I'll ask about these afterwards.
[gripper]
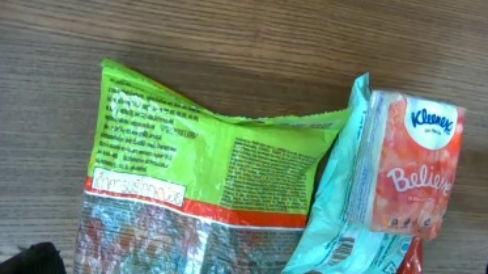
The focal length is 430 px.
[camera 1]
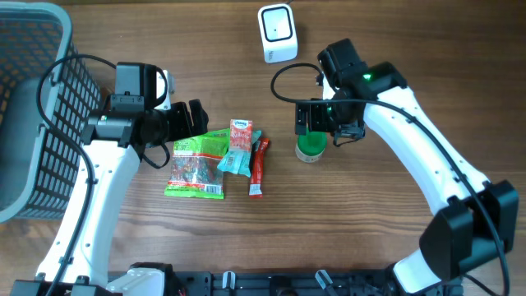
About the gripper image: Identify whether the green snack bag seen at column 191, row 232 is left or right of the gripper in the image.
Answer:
Left, that's it.
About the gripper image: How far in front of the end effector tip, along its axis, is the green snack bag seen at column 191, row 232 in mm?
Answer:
110 millimeters along the approach axis.
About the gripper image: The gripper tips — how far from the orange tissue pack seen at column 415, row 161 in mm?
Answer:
142 millimeters, roughly.
